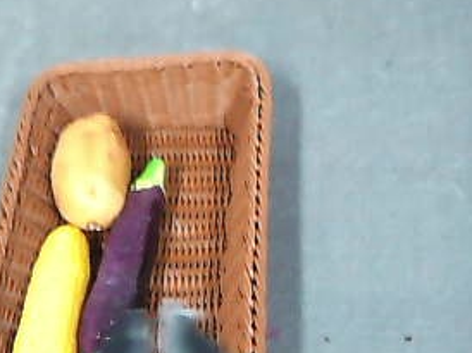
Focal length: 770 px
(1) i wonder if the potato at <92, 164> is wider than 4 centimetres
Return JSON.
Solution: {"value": true}
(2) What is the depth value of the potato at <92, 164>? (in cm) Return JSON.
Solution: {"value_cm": 55.1}
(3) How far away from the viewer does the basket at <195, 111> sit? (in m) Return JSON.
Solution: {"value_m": 0.621}
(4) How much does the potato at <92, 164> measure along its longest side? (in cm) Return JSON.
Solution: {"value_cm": 8.6}
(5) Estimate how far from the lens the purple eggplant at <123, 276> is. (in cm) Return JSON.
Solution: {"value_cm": 51.8}
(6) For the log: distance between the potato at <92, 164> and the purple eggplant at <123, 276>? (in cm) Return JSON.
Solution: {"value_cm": 8.6}
